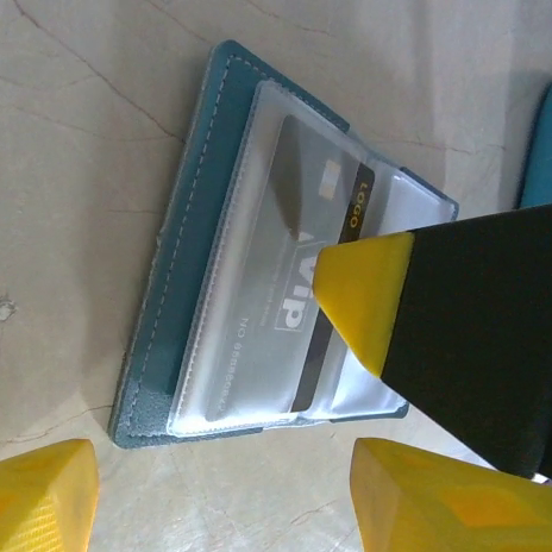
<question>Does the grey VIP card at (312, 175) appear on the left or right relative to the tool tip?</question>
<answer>Going by the photo, right.</answer>
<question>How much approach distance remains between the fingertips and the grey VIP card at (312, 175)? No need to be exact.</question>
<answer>The grey VIP card at (312, 175) is 3 in ahead.</answer>
